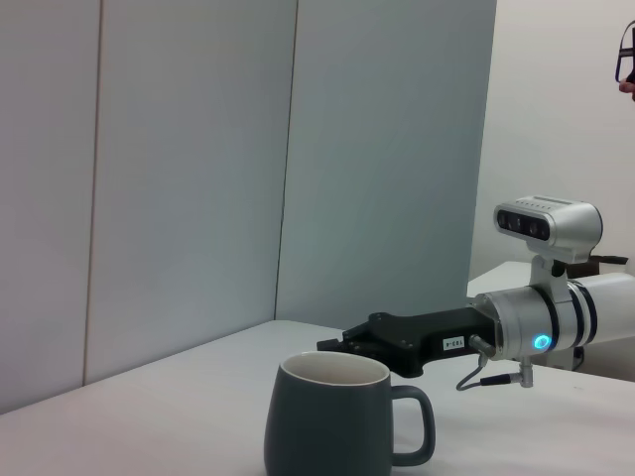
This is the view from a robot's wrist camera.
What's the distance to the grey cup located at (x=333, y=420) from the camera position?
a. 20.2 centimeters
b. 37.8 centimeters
b
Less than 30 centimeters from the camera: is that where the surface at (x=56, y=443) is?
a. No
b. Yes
a
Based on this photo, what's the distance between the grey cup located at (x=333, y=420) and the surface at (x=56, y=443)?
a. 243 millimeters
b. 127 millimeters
a
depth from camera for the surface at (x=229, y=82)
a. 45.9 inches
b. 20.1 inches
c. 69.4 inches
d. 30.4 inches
d
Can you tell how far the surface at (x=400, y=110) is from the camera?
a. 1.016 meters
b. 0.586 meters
a
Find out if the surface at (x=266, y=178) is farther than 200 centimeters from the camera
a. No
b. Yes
a
